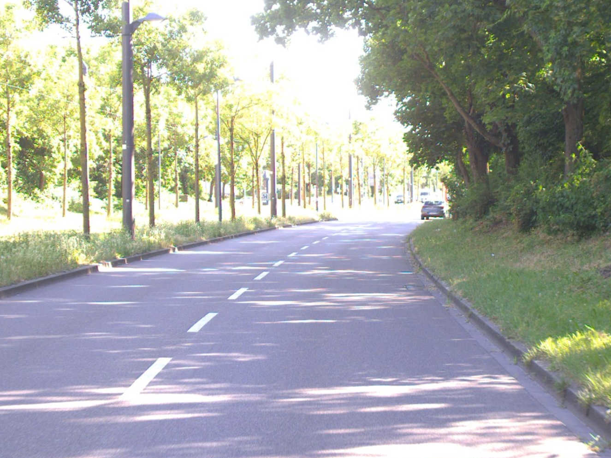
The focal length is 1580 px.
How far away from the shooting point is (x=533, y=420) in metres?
11.2

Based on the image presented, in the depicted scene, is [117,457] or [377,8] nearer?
[117,457]

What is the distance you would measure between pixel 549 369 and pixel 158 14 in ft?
111

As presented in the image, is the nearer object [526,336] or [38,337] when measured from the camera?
[526,336]

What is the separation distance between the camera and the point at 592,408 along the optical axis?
10777mm

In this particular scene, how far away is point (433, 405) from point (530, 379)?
1844 millimetres

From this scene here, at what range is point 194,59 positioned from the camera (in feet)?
160

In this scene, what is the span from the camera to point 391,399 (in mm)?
12109

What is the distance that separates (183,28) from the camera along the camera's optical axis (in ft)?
159

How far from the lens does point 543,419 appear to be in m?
11.1

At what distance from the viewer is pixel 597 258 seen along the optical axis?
22.7 m

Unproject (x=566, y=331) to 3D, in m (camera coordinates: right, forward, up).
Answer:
(2.49, 15.11, -0.97)

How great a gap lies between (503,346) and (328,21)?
2257 centimetres

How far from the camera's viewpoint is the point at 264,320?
19679 mm

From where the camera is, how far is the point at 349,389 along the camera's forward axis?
12669mm

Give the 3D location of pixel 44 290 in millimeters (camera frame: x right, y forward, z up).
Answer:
(-4188, 25347, -981)

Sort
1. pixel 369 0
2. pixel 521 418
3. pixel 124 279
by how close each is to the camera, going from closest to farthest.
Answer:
pixel 521 418 → pixel 124 279 → pixel 369 0

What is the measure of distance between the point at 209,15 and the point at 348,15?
10.7m

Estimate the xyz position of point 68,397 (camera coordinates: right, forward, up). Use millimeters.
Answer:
(-1803, 12053, -1275)

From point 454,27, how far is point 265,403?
61.6ft

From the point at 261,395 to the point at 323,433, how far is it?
193cm

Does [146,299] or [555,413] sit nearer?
[555,413]

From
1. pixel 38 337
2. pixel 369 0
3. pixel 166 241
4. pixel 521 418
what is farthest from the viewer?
pixel 166 241
